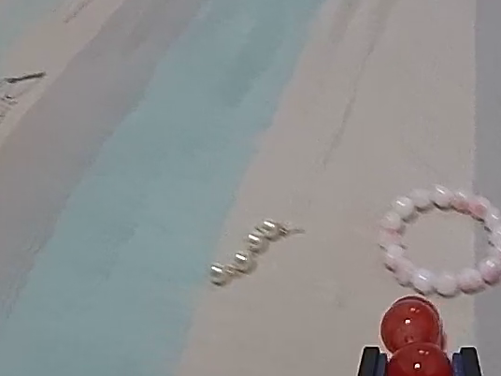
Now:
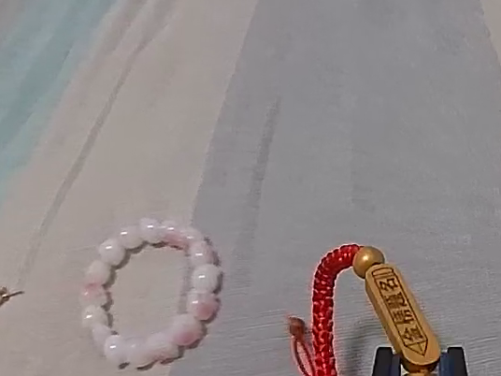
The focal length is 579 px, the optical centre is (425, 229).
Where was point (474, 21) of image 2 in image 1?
out of view
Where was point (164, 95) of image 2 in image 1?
[413, 93]
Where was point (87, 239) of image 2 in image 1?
[370, 195]
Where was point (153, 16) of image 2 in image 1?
[375, 23]
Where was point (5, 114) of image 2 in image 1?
[225, 80]
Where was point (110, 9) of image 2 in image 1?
[322, 8]
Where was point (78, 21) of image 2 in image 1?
[287, 12]
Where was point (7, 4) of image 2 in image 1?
out of view
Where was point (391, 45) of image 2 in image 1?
out of view
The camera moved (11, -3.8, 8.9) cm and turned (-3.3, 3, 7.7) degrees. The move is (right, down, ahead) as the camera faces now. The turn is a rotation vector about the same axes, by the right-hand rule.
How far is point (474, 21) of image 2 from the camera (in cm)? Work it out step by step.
Same point in image 1: out of view, so can't triangulate
Estimated depth: about 30.2 cm
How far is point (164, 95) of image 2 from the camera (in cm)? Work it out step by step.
Same point in image 1: (413, 93)
Lens distortion: too large to triangulate
Estimated depth: about 30.8 cm
